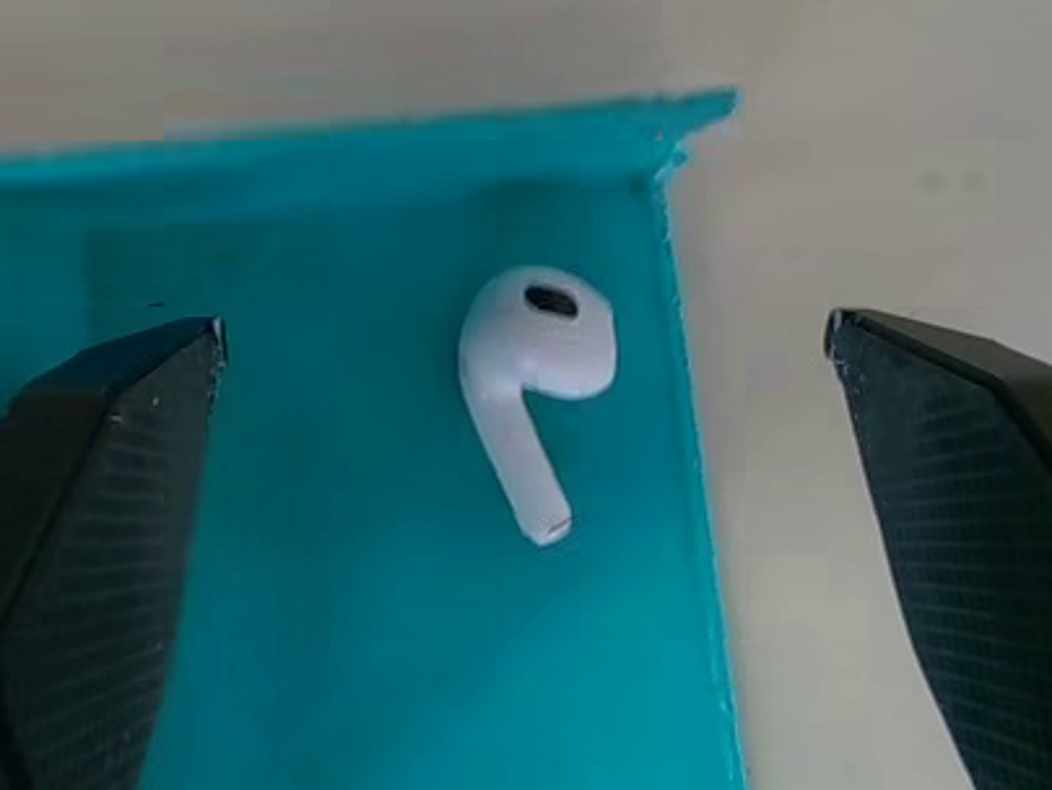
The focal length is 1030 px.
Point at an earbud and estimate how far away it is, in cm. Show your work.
Position in the image: (533, 352)
Edges: (500, 485), (561, 270)
Span in pixels = √((561 - 500)² + (485 - 270)²) = 223 px
Real span ≈ 2.6 cm
Depth = focal length · real span / span in pixels = 1030 · 2.6 / 223 = 12.0 cm
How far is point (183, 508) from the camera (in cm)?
8.8
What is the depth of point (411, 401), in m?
0.121
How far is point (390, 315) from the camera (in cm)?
12.3
